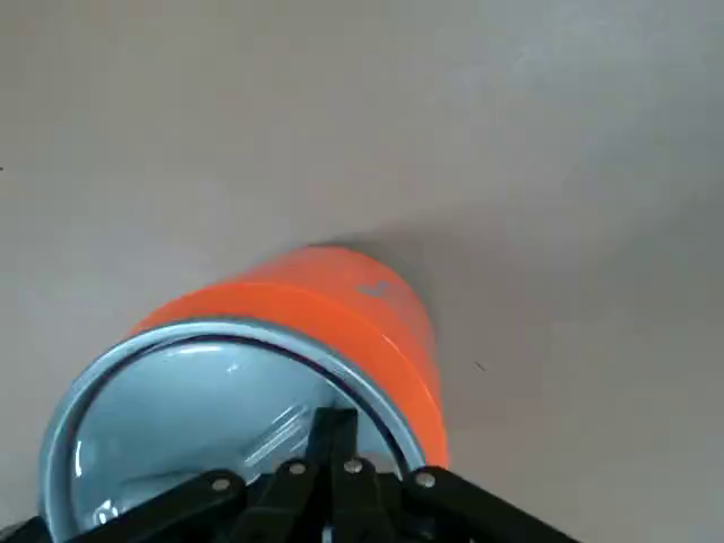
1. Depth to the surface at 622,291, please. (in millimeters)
about 327mm
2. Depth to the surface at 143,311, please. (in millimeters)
about 372mm
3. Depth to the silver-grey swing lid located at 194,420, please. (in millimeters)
about 156mm
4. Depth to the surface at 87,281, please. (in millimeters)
about 374mm
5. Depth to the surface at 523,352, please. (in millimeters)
about 341mm
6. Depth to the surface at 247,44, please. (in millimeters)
about 330mm
